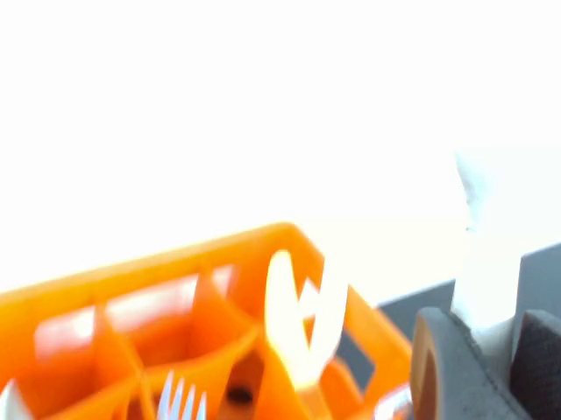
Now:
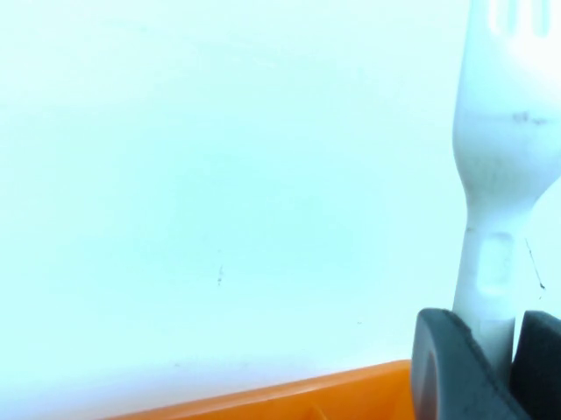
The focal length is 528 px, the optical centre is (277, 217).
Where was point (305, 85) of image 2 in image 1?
out of view
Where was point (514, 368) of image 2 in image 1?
on the gripper
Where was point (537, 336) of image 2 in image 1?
on the gripper
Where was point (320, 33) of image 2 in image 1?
out of view
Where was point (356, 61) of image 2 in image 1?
out of view
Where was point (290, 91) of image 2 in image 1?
out of view
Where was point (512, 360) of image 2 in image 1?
on the gripper
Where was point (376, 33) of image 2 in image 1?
out of view
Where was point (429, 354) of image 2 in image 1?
on the gripper
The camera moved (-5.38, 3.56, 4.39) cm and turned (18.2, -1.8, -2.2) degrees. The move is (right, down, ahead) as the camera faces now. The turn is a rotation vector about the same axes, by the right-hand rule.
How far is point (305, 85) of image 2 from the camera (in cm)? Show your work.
In image 1: out of view, so can't triangulate
Depth by eye ≈ 29.4 cm
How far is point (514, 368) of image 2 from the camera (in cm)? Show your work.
In image 1: it moves with the camera, so can't triangulate
Depth by eye ≈ 11.1 cm
